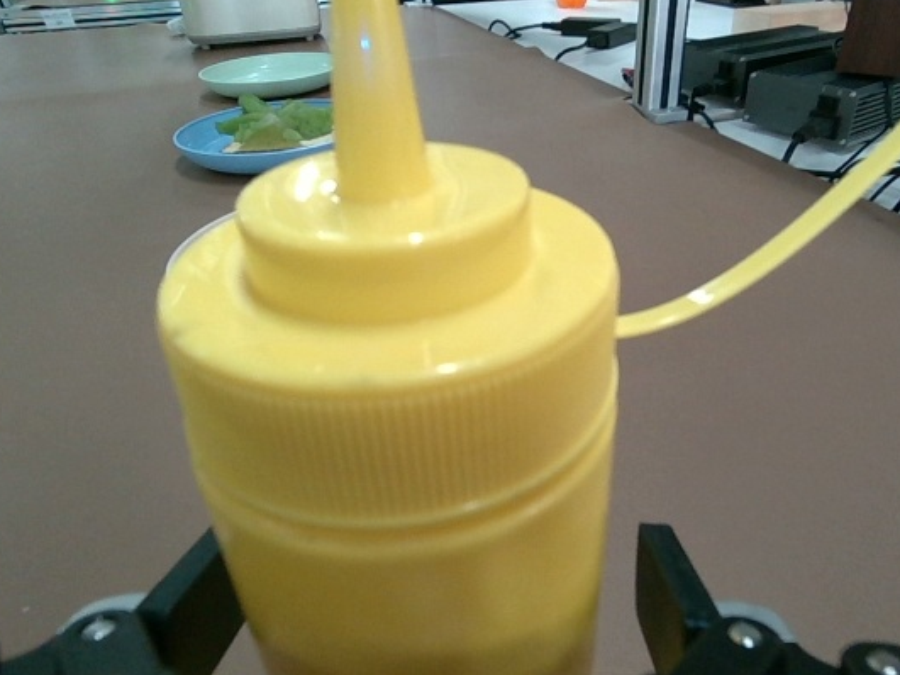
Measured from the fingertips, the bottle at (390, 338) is 10.8 cm away.
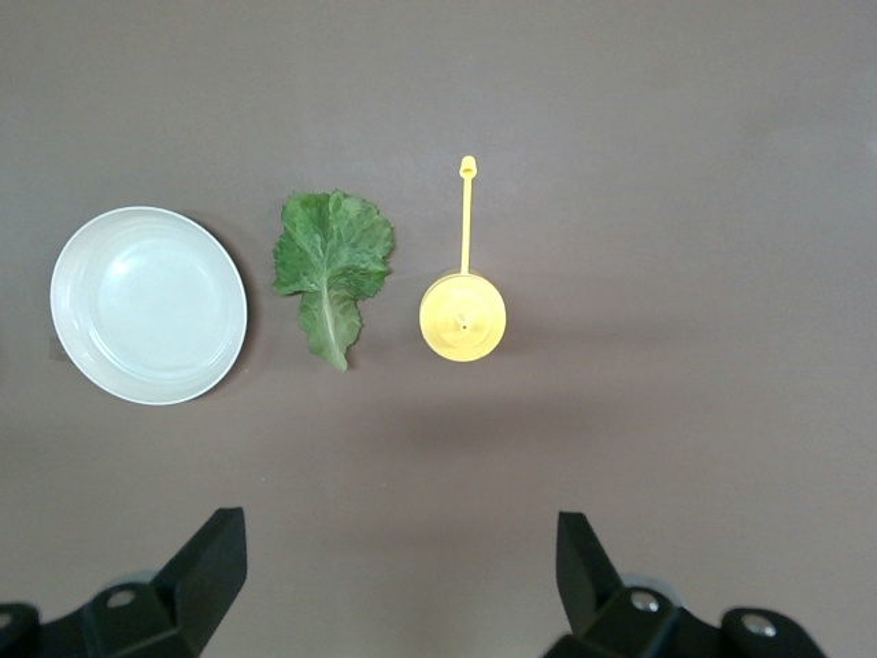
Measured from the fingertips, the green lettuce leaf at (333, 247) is 39.2 cm away.
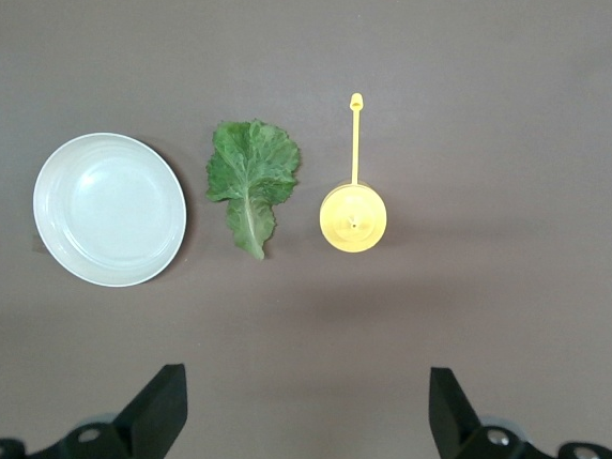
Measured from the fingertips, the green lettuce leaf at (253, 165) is 39.4 cm away.
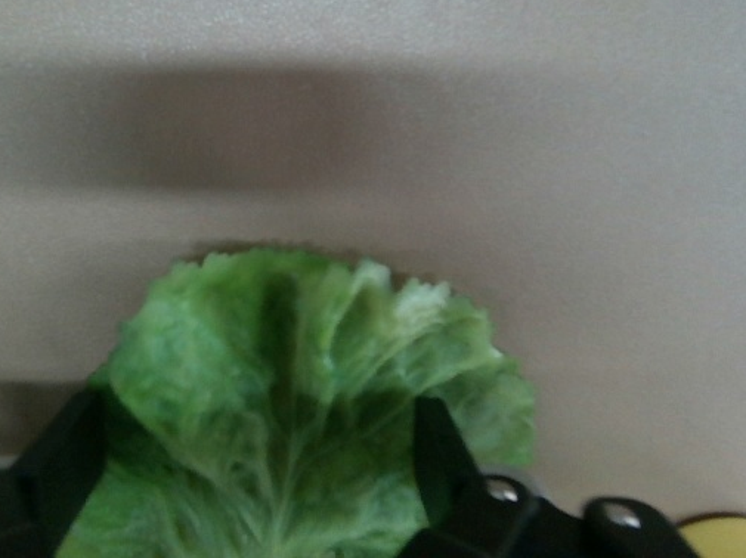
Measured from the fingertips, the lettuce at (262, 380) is 3.3 cm away.
